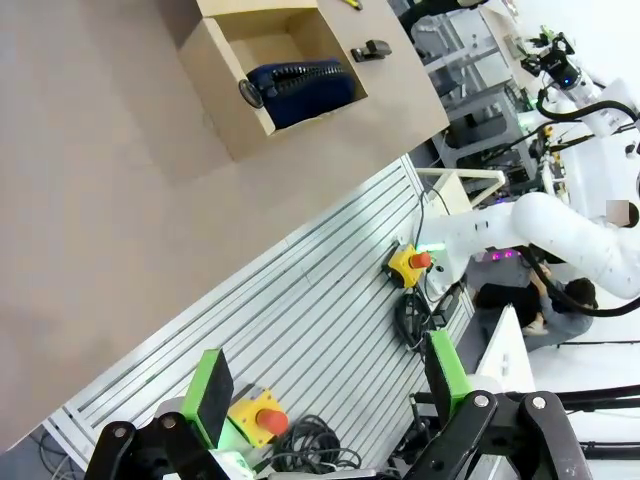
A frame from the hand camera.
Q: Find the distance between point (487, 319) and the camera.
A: 2.579m
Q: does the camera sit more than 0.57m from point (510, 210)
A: yes
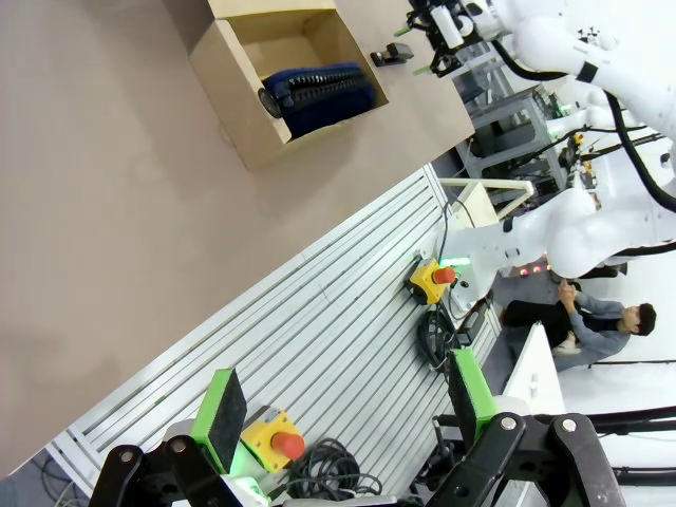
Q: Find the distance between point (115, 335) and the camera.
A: 0.341m
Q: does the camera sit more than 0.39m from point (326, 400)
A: yes
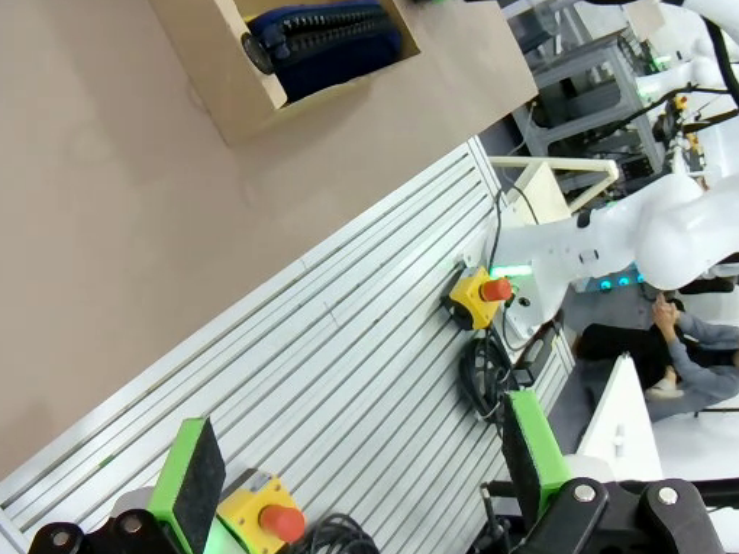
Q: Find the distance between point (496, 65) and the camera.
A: 0.857m
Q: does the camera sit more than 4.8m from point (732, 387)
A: no
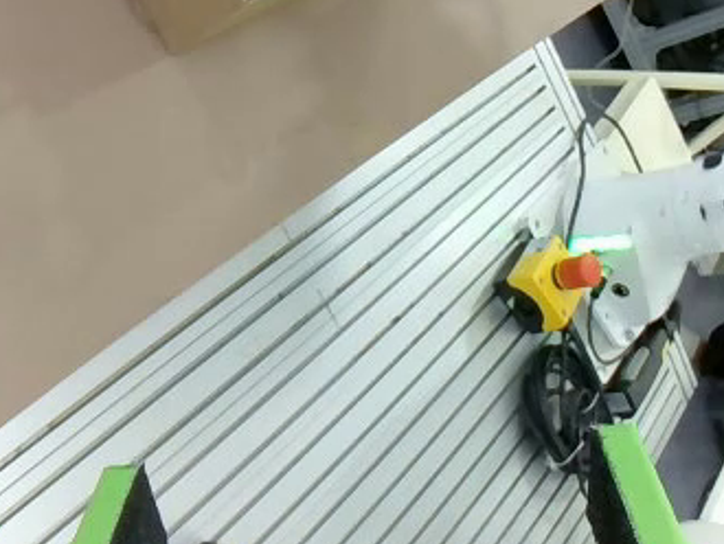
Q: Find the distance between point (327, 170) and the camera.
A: 0.549m
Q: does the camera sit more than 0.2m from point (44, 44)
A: yes
